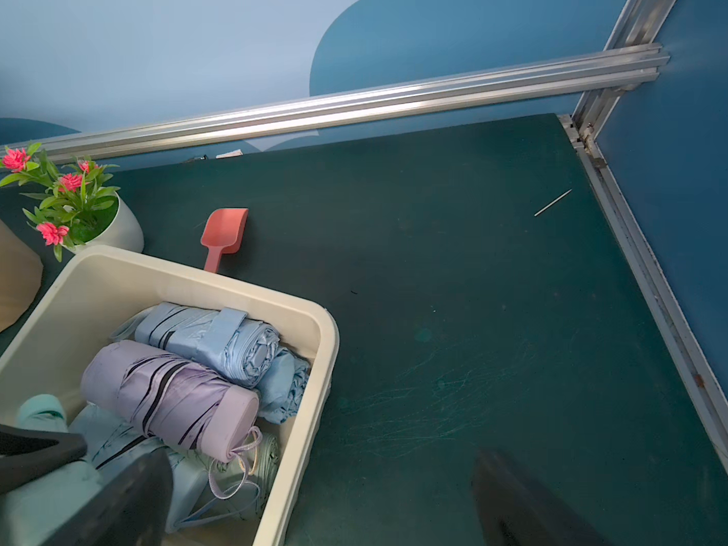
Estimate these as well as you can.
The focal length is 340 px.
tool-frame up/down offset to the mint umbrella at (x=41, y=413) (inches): 3.9 down
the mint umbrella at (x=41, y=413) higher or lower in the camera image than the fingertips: higher
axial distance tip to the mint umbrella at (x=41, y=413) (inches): 4.6
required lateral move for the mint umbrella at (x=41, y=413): left
